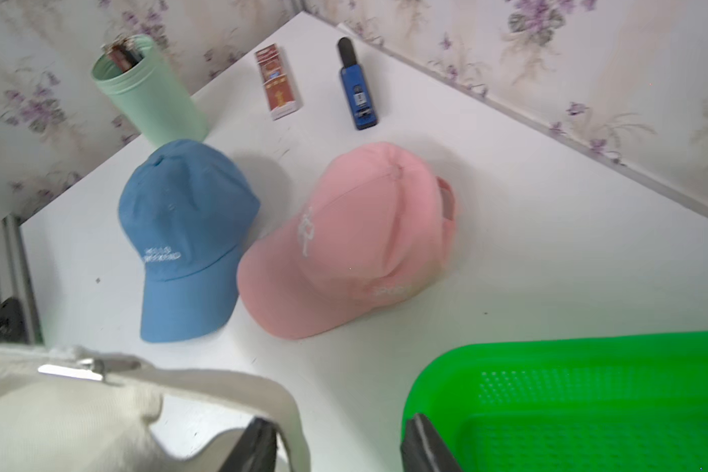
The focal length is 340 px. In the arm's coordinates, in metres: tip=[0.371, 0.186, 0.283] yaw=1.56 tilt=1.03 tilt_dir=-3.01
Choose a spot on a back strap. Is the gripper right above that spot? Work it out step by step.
Back strap: at (291, 409)
Spot straight below the gripper: (401, 453)
Error right in the image: about -0.017 m
Error up in the image: about 0.007 m
Image right, in the arm's axes = (cos(yaw), sin(yaw)) = (cos(1.56), sin(1.56)) = (0.011, 1.000)
Image up, in the arm's axes = (-sin(yaw), cos(yaw)) = (-1.000, 0.011)
Move = error right * image right + error up * image up = -0.017 * (0.011, 1.000) + 0.007 * (-1.000, 0.011) = (-0.007, -0.017) m
Goal = tip + move = (0.371, 0.186) + (-0.007, -0.017) = (0.364, 0.169) m
Distance to move = sqrt((-0.007)^2 + (-0.017)^2) = 0.018 m
Lined up (within 0.02 m)? 0.018 < 0.02, so yes
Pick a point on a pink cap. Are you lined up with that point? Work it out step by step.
Pink cap: at (349, 246)
Spot straight below the gripper: (401, 453)
Error right in the image: about -0.032 m
Error up in the image: about 0.170 m
Image right, in the arm's axes = (cos(yaw), sin(yaw)) = (cos(1.56), sin(1.56)) = (0.011, 1.000)
Image up, in the arm's axes = (-sin(yaw), cos(yaw)) = (-1.000, 0.011)
Move = error right * image right + error up * image up = -0.032 * (0.011, 1.000) + 0.170 * (-1.000, 0.011) = (-0.170, -0.030) m
Goal = tip + move = (0.371, 0.186) + (-0.170, -0.030) = (0.201, 0.156) m
Distance to move = sqrt((-0.170)^2 + (-0.030)^2) = 0.173 m
Lined up (within 0.02 m)? 0.173 >= 0.02, so no
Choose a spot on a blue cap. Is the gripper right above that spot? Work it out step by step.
Blue cap: at (181, 230)
Spot straight below the gripper: (401, 453)
Error right in the image: about -0.239 m
Error up in the image: about 0.214 m
Image right, in the arm's axes = (cos(yaw), sin(yaw)) = (cos(1.56), sin(1.56)) = (0.011, 1.000)
Image up, in the arm's axes = (-sin(yaw), cos(yaw)) = (-1.000, 0.011)
Move = error right * image right + error up * image up = -0.239 * (0.011, 1.000) + 0.214 * (-1.000, 0.011) = (-0.217, -0.237) m
Goal = tip + move = (0.371, 0.186) + (-0.217, -0.237) = (0.154, -0.051) m
Distance to move = sqrt((-0.217)^2 + (-0.237)^2) = 0.321 m
Lined up (within 0.02 m)? 0.321 >= 0.02, so no
